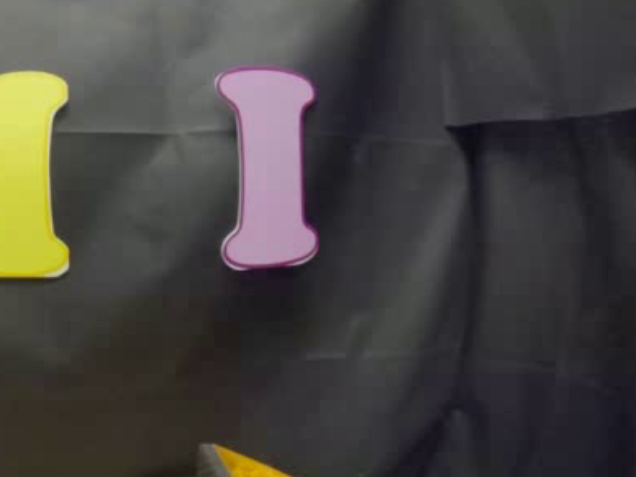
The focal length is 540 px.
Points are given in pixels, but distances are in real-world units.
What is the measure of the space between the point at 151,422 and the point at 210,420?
0.300 ft

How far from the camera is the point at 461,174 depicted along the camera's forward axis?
1.00 meters

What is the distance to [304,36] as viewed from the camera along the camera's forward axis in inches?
32.34

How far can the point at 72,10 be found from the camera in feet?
2.17

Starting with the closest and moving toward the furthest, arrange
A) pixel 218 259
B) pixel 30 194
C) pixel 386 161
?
1. pixel 30 194
2. pixel 218 259
3. pixel 386 161

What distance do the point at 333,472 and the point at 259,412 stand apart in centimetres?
21.9

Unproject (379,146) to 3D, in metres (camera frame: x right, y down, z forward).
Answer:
(0.117, -0.176, 0.903)

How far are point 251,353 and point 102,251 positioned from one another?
0.28 metres

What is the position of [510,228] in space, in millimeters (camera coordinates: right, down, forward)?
(389, -20, 969)

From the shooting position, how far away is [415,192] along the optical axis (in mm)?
933

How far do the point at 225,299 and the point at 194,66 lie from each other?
0.39 metres

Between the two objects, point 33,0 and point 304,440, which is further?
point 304,440

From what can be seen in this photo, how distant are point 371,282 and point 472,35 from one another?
0.62 meters

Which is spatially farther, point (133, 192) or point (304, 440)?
point (304, 440)

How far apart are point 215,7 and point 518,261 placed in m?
0.74

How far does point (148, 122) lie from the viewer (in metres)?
0.68

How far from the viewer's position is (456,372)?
997 millimetres

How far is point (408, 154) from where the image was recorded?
933 mm

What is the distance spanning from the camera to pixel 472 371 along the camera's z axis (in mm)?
987

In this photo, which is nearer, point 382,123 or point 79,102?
point 79,102

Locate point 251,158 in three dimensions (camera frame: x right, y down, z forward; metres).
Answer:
(-0.093, -0.130, 0.739)

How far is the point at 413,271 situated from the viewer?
920mm

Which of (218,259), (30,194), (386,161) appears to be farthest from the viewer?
(386,161)
